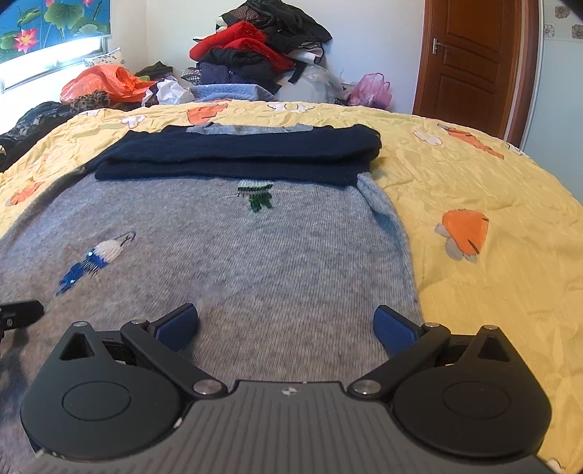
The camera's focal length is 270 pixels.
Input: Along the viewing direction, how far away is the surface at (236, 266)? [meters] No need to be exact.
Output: Around 0.17 meters.
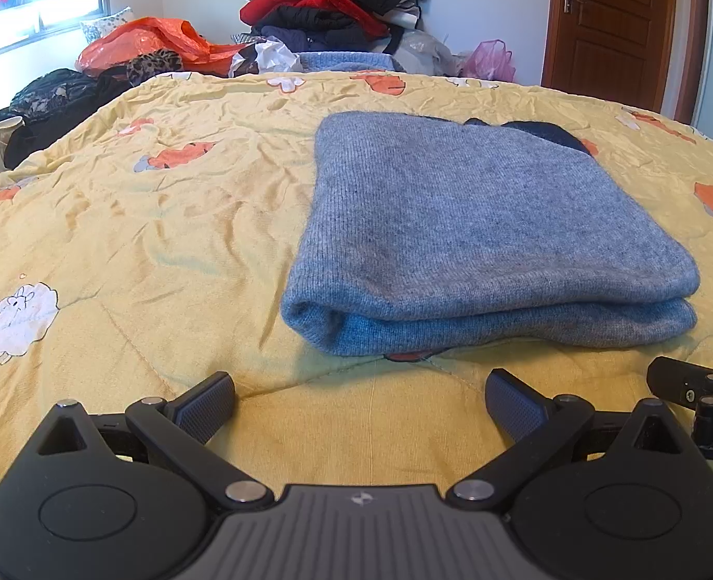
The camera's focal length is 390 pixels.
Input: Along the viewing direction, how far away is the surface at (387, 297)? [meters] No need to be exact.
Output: Around 0.14 meters.
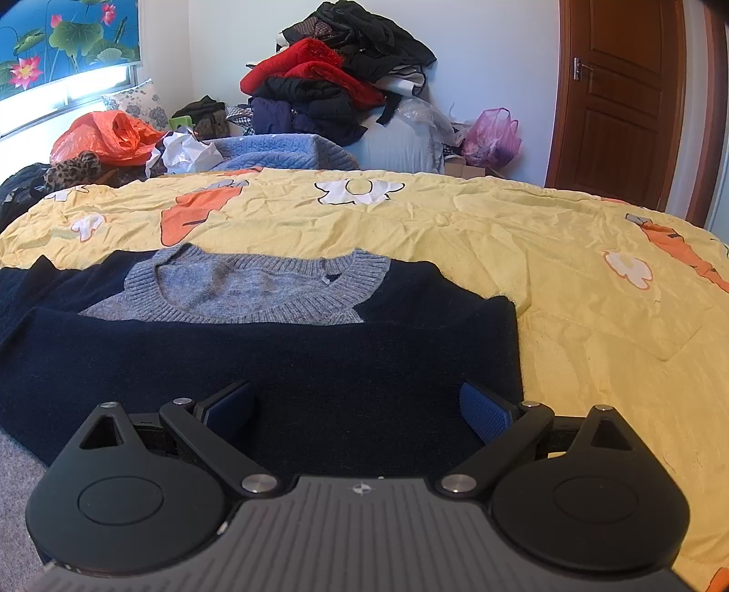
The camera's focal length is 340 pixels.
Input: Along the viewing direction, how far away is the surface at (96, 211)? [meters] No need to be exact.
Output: Around 0.39 meters.
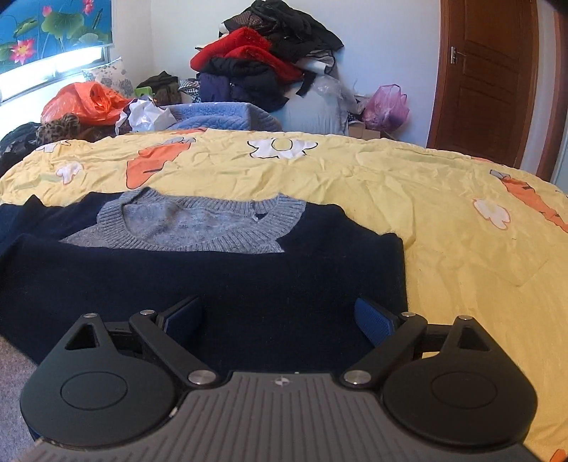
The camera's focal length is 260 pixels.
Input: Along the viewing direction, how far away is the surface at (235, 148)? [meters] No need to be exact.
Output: Around 0.36 meters.
